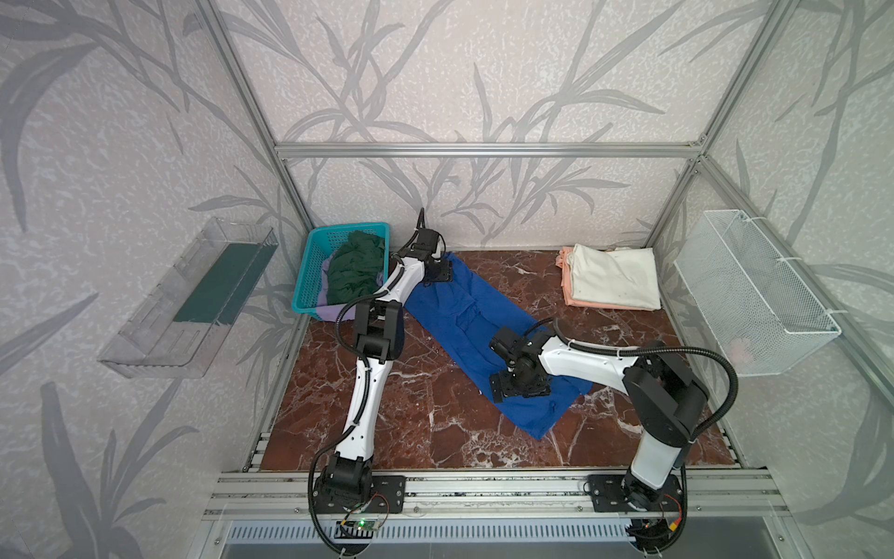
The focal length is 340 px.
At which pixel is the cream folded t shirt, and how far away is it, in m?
(623, 278), 1.099 m
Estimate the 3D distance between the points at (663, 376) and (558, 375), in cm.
17.6
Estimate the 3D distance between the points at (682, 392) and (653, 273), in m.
0.666
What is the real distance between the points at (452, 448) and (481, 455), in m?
0.071
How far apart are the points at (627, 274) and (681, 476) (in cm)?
57.9
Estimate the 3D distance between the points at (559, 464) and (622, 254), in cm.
70.4
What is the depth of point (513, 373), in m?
0.784
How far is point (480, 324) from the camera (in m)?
1.032
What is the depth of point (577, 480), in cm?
78.4
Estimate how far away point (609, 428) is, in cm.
84.6
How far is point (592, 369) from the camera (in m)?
0.562
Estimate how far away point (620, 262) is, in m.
1.145
